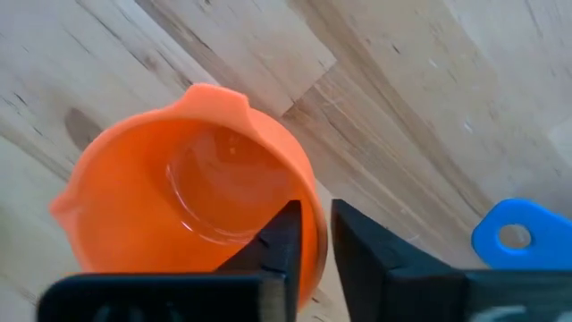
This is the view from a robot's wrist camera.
How far do the fingertips need to slide left or right to match up with the darker blue handle?
[A] left 85 mm
[B] right 85 mm
B
Range to the darker blue handle?
[A] 107 mm
[B] 64 mm
[C] 38 mm
A
